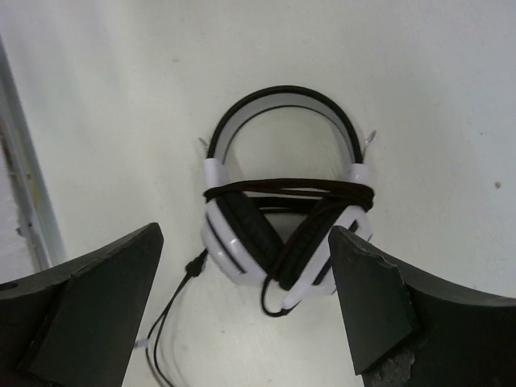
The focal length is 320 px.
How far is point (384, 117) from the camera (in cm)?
33.5
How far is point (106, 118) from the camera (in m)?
0.375
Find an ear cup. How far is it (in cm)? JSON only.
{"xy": [259, 237], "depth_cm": 25.3}
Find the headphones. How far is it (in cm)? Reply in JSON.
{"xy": [244, 245], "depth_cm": 25.3}
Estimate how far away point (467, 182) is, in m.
0.323
